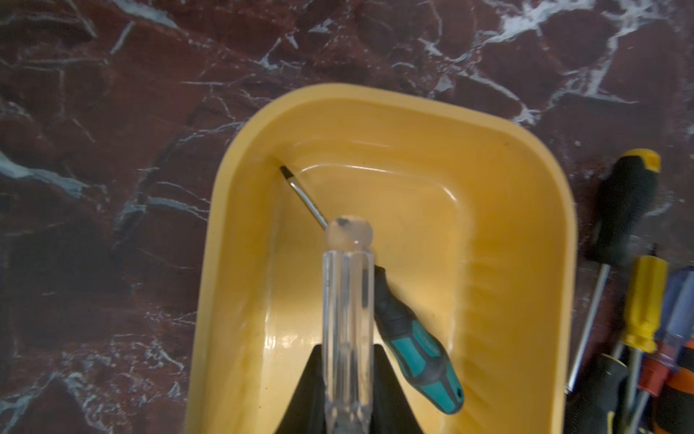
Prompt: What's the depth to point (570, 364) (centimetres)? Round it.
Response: 20

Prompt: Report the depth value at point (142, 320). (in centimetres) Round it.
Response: 14

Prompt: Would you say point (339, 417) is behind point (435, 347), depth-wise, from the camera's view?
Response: nope

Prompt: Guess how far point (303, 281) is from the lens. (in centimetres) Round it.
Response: 15

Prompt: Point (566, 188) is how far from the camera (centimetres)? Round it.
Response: 12

